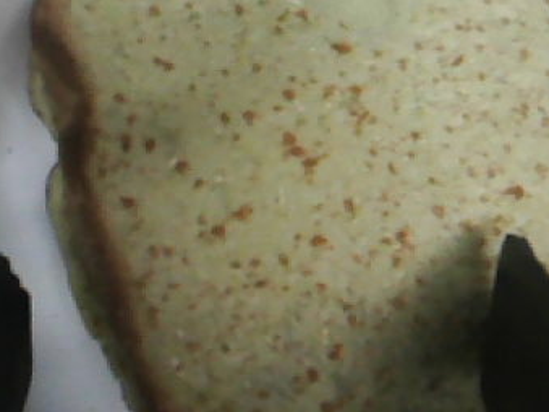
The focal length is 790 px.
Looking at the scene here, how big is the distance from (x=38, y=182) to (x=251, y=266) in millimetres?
51

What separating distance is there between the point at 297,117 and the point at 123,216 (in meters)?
0.03

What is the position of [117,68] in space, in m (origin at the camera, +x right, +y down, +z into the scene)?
(-0.025, -0.022, 0.125)

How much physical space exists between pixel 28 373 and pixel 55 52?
0.05m

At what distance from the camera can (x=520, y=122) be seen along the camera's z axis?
140mm

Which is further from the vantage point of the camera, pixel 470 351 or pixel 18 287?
pixel 470 351

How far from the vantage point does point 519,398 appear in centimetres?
11.1

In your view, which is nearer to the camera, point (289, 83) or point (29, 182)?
point (289, 83)

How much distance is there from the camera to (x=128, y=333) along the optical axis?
0.12 m

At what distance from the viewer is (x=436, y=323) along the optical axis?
0.13m

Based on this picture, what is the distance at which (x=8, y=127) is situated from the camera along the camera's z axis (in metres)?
0.15

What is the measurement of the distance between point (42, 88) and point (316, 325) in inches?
2.40

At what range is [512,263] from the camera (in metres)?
0.12

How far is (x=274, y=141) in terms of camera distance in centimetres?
12.7

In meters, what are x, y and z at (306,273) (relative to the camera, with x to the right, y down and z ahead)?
(0.005, 0.011, 0.126)

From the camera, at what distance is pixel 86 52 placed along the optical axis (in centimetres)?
12.5

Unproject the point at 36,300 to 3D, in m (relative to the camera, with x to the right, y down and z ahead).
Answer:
(-0.044, 0.017, 0.149)

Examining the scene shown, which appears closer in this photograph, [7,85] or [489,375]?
[489,375]

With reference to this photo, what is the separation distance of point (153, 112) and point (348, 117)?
3.2 cm

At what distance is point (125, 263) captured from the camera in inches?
4.87

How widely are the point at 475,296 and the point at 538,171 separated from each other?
0.084 feet
